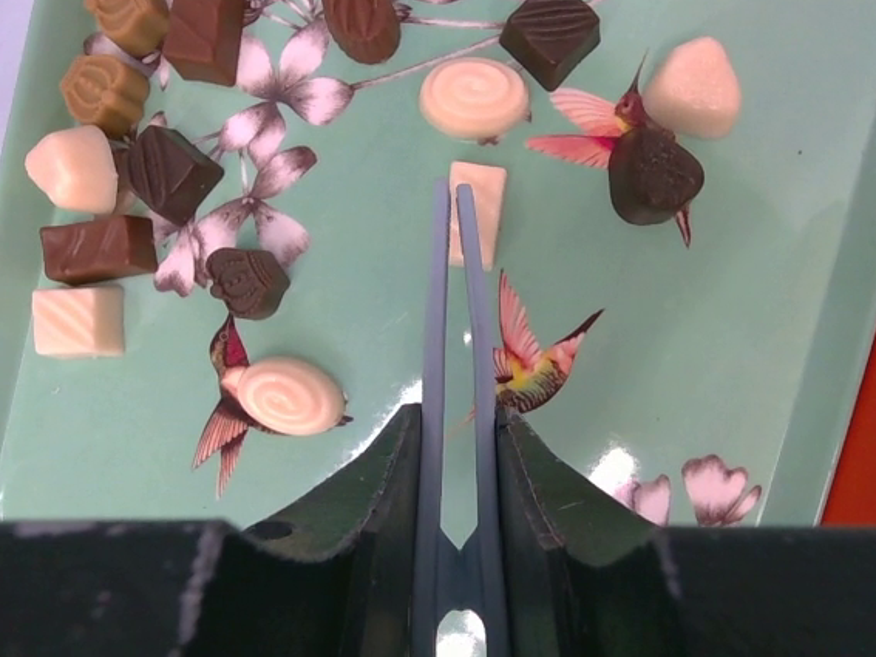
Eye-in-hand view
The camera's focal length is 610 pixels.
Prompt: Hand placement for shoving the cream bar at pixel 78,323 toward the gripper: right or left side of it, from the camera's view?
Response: Left

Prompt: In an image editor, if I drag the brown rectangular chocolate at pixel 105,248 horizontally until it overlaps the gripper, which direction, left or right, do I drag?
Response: Right

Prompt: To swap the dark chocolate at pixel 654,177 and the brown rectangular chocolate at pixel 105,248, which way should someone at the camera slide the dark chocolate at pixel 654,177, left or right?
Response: Left

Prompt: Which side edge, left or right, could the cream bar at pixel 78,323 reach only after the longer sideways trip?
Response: Right

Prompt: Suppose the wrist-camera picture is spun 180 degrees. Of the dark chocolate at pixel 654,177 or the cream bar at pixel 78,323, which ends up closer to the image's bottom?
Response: The dark chocolate

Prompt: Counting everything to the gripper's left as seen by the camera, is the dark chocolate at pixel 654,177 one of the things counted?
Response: No

